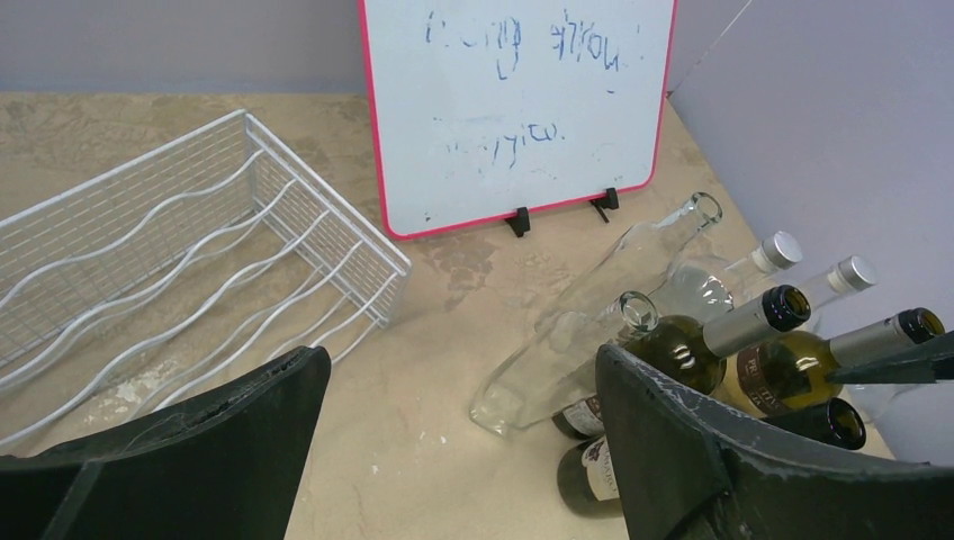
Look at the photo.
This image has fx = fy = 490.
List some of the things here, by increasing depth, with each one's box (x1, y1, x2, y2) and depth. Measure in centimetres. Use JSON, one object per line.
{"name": "clear glass bottle", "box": [552, 285, 811, 440], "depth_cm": 36.9}
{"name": "clear glass bottle", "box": [470, 291, 658, 436], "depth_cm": 38.9}
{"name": "white wire rack", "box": [0, 110, 411, 449], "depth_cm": 41.2}
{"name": "clear glass bottle", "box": [534, 192, 722, 332], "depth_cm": 42.7}
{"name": "clear glass bottle", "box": [796, 255, 879, 333], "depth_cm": 45.3}
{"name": "clear glass bottle", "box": [649, 232, 802, 323], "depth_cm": 49.7}
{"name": "whiteboard", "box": [359, 0, 676, 238], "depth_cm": 54.2}
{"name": "black stand", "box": [505, 207, 531, 237], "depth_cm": 61.5}
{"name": "black stand", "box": [590, 188, 619, 223], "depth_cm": 67.7}

